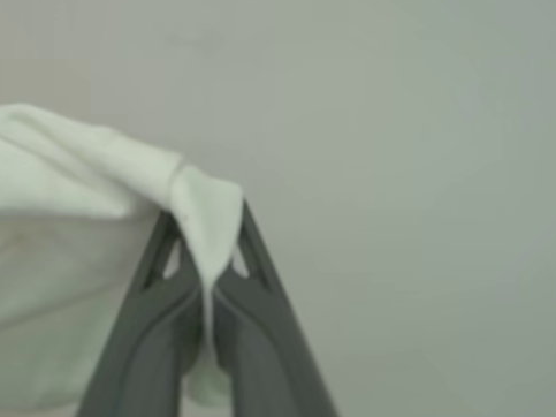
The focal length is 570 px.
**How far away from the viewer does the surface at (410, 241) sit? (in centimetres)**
34.4 centimetres.

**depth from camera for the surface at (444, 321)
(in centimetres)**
36.7 centimetres.

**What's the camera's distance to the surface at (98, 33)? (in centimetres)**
28.0 centimetres.

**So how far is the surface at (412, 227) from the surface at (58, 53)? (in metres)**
0.223 metres.

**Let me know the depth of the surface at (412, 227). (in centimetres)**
34.1 centimetres.

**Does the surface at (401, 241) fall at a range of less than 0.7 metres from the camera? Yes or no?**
Yes.

